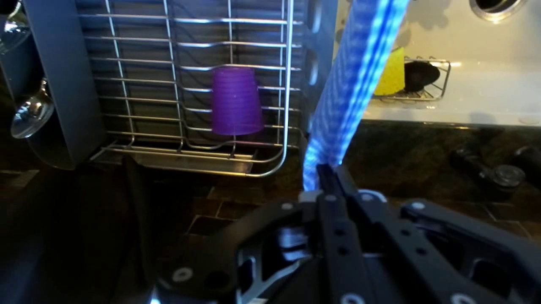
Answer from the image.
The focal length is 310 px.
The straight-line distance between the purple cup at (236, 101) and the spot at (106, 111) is 25.0 cm.
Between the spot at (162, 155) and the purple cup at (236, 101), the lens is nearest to the purple cup at (236, 101).
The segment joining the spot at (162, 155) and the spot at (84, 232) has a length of 15.5 cm.
